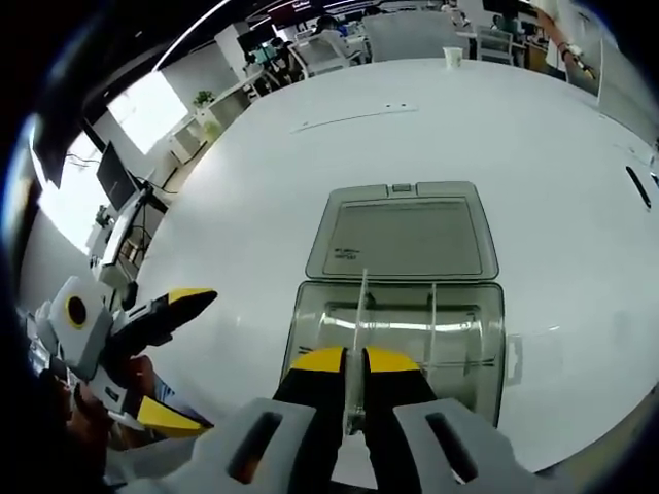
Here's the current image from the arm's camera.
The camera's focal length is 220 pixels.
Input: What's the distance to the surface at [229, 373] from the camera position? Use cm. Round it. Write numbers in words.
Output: Twenty centimetres
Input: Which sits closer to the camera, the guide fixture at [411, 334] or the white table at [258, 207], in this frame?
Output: The guide fixture
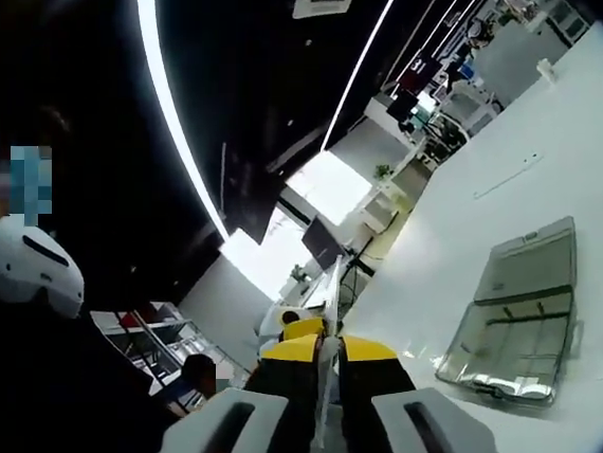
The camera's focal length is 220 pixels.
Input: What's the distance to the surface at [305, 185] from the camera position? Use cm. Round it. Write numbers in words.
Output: Five hundred forty-two centimetres
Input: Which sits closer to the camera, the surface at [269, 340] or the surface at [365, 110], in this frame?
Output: The surface at [269, 340]
